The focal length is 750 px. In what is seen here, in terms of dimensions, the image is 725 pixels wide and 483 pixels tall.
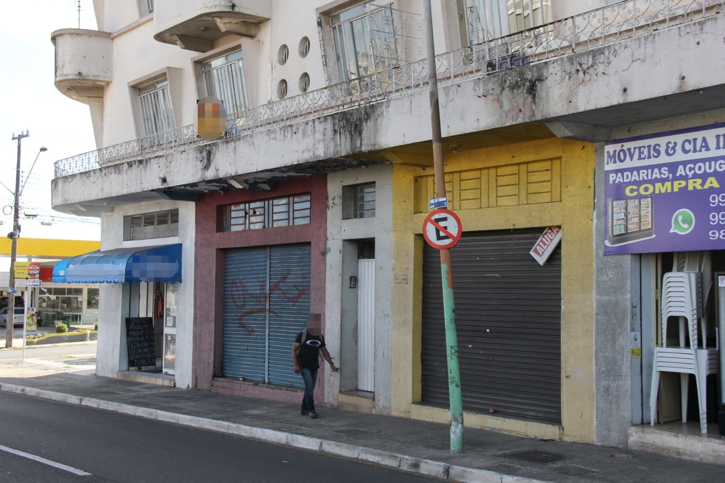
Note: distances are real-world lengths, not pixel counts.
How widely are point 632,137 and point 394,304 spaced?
482cm

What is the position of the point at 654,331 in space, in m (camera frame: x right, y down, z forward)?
(3.71, 1.15, 9.52)

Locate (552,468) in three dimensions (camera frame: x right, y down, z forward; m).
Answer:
(2.10, 2.51, 8.29)

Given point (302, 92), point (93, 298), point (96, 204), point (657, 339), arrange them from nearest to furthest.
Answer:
point (657, 339) → point (302, 92) → point (96, 204) → point (93, 298)

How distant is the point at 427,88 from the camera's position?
11125mm

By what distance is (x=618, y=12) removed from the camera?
9.14 m

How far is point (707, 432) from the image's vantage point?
28.6ft

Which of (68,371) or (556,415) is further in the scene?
(68,371)

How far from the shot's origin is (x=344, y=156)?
12.1 metres

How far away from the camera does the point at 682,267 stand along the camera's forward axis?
9.36 metres

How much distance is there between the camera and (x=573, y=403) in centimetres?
988

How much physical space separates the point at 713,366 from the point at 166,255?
39.8ft

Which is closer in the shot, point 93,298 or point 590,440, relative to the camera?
point 590,440

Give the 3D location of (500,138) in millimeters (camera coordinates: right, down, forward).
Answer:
(1936, -1443, 10516)

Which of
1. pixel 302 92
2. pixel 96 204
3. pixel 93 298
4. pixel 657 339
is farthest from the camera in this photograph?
pixel 93 298

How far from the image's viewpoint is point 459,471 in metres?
8.26

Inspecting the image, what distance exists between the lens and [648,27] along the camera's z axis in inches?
350

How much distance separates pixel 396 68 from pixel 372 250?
345 cm

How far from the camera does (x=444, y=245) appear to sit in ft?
30.5

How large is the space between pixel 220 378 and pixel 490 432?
738 centimetres

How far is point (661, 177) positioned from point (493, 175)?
2686mm

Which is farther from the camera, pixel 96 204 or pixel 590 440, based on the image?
pixel 96 204

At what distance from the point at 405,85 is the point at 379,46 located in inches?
63.6
